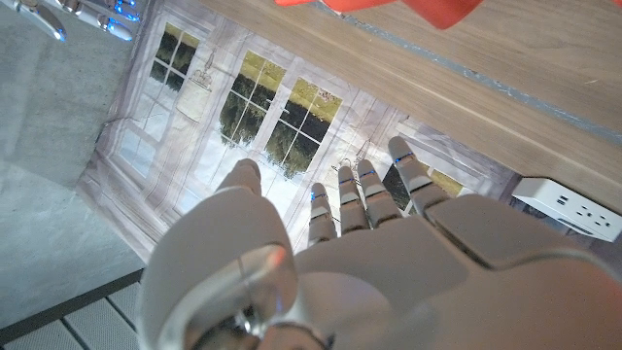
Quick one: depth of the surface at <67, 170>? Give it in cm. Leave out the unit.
88.8
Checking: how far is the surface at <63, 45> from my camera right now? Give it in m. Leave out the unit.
0.708
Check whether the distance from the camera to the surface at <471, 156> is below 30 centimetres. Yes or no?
No.
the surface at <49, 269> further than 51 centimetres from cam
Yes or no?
Yes.
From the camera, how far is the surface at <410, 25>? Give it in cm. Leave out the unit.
27.0
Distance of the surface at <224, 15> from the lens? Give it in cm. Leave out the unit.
67.2
